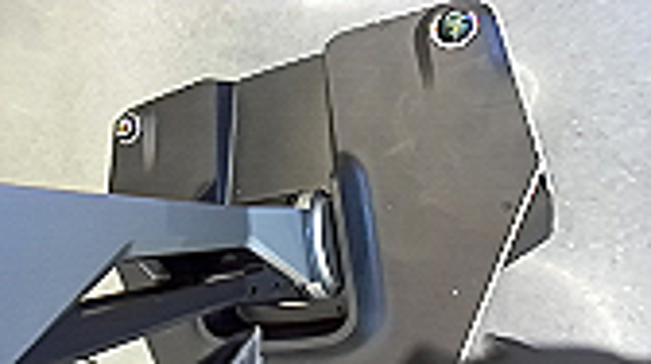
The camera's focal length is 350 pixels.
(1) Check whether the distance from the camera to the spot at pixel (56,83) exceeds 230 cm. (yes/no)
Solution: No.
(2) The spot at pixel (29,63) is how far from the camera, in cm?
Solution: Estimated at 114.0 cm.
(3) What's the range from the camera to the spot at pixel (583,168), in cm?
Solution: It's roughly 61.3 cm from the lens.
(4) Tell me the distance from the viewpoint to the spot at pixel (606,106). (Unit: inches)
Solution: 24.1 in or so.
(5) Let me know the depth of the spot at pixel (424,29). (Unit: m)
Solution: Estimated at 0.452 m.
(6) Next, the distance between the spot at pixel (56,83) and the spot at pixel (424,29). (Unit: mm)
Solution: My estimate is 1159 mm.
